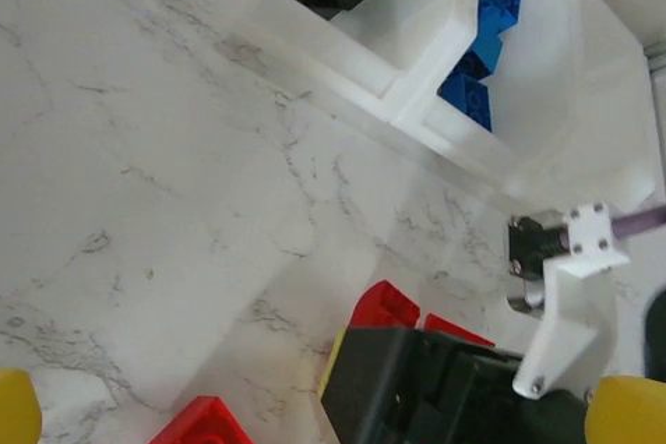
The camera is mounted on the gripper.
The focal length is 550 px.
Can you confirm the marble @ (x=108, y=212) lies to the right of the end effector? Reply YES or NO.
NO
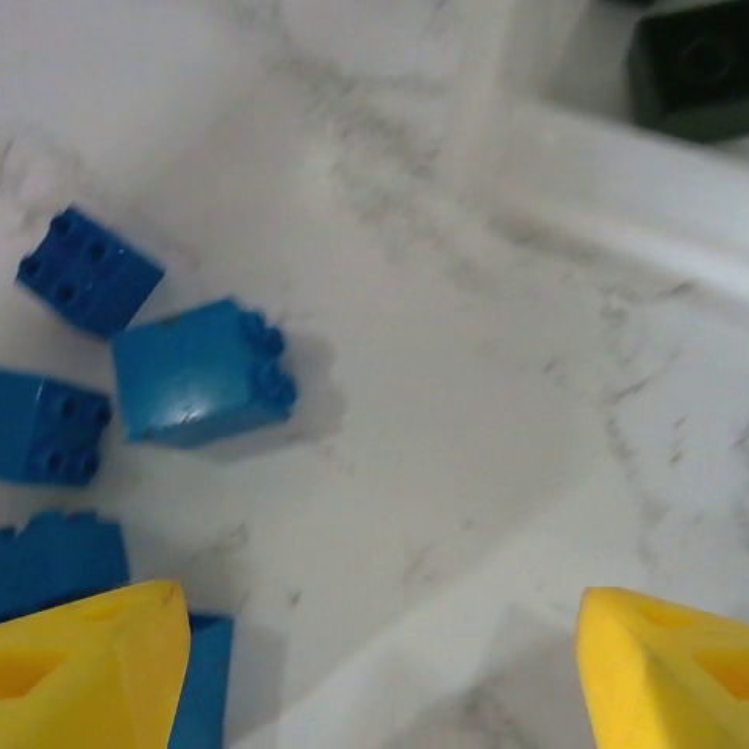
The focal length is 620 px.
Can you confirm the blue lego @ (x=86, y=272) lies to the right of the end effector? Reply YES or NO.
NO
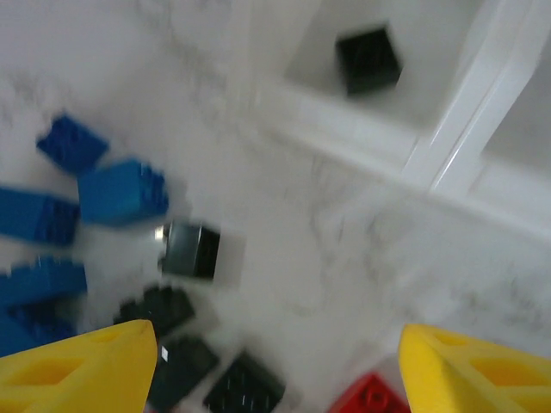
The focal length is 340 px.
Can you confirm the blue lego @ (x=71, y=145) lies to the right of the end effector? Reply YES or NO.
NO
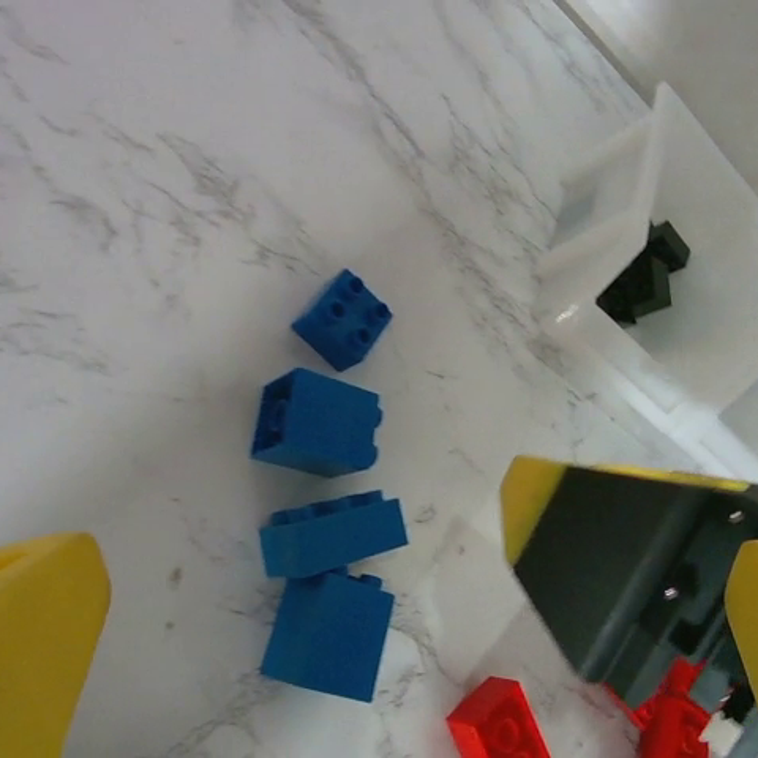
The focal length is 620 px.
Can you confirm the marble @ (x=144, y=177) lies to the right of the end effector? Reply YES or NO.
NO
